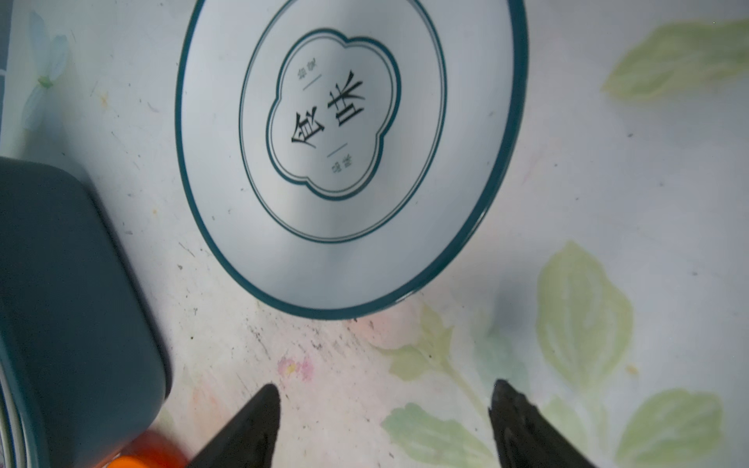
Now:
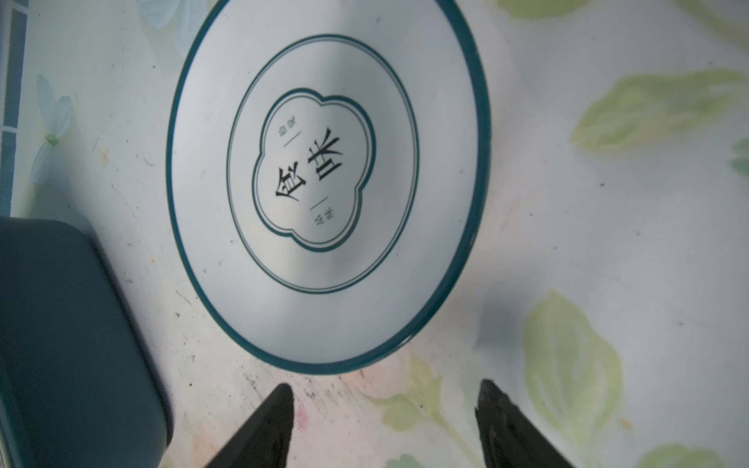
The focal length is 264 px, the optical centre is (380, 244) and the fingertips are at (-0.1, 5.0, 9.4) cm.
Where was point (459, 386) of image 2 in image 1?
[470, 336]
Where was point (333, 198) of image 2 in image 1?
[352, 144]
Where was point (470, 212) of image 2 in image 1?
[499, 155]
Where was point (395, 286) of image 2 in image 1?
[412, 234]
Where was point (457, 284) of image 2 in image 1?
[476, 233]
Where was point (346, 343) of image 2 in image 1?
[357, 291]
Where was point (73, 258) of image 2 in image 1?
[70, 205]
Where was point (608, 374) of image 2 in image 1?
[619, 323]
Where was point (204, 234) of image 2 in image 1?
[214, 180]
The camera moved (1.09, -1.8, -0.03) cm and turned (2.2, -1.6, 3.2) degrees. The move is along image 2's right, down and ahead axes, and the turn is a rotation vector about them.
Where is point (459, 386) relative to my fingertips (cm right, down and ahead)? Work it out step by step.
In image 1: (470, 336)
Lens distortion: small, but non-square pixels can throw off triangulation
Estimated depth ≈ 11.7 cm
Right of the camera ≈ 3.5 cm
Down from the camera ≈ 5.9 cm
From the fingertips = (right, down, depth) − fingertips = (3.5, 5.9, 11.7) − (-0.1, 5.0, 9.4) = (3.6, 0.9, 2.3) cm
Is that point where the fingertips would close? no
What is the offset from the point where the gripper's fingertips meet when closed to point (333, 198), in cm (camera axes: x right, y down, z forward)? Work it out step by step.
In image 1: (352, 144)
Lens distortion: small, but non-square pixels can throw off triangulation
Estimated depth ≈ 13.4 cm
Right of the camera = (x − centre x) × depth / focal length = (333 − 380) × 13.4 / 264 = -2.4 cm
Down from the camera = (y − centre y) × depth / focal length = (198 − 244) × 13.4 / 264 = -2.3 cm
From the fingertips = (right, down, depth) − fingertips = (-2.4, -2.3, 13.4) − (-0.1, 5.0, 9.4) = (-2.3, -7.3, 4.0) cm
Is that point where the fingertips would close? no
